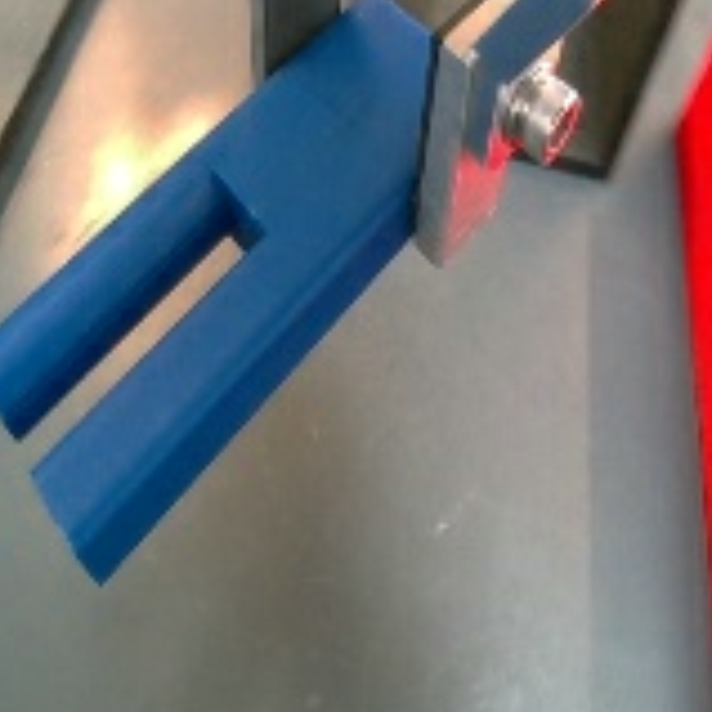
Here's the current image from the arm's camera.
In this picture, how far from the camera is the spot at pixel (409, 284) (centimetres)? Round it. Just the number.

25

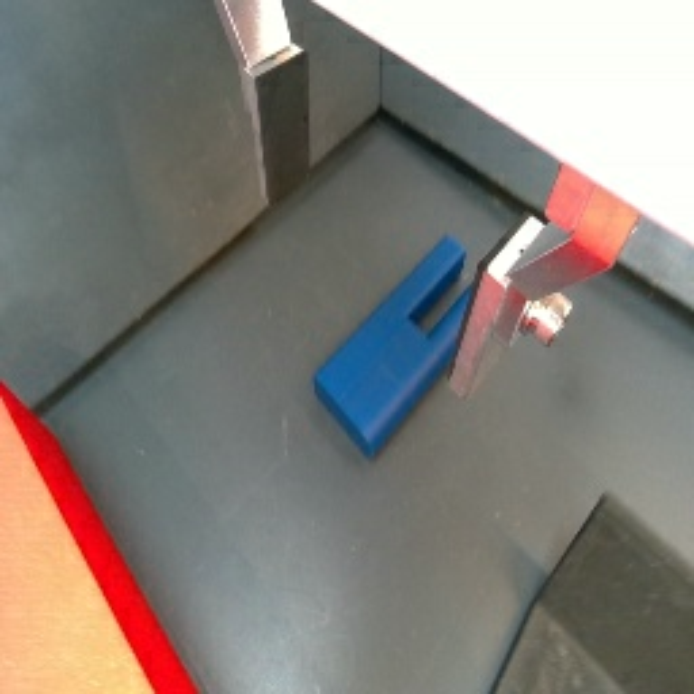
In this picture, how far from the camera is the spot at pixel (25, 500) (centimetres)? Round it. Just the number.

14

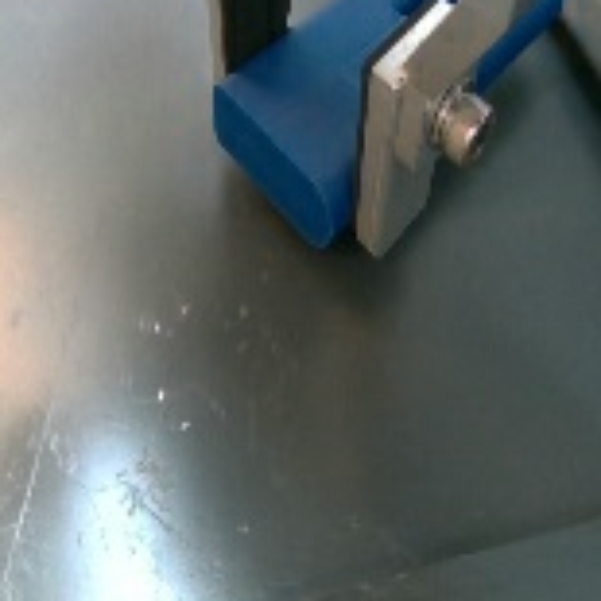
In this picture, how far from the camera is the spot at pixel (428, 599) (centimetres)? Round it. Just the number.

10

